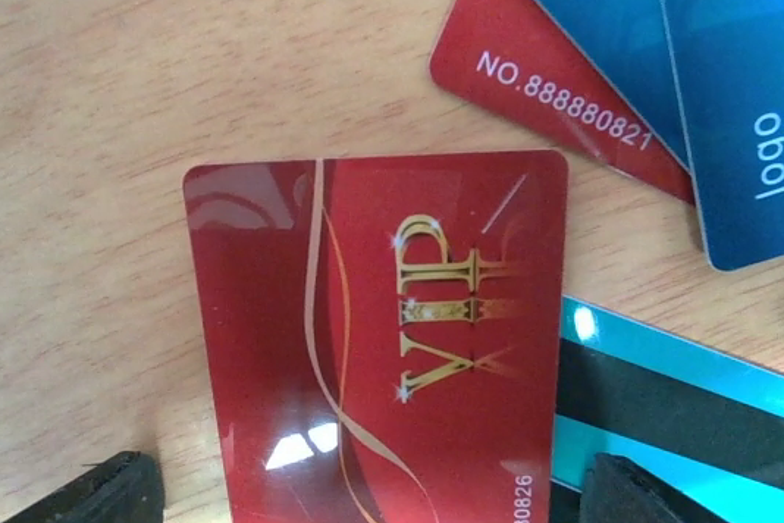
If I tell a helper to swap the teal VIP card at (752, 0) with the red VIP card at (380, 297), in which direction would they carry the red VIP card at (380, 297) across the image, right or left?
Right
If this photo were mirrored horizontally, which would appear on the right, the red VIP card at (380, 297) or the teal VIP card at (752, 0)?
The red VIP card
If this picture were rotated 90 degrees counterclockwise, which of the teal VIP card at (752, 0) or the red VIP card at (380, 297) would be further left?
The teal VIP card
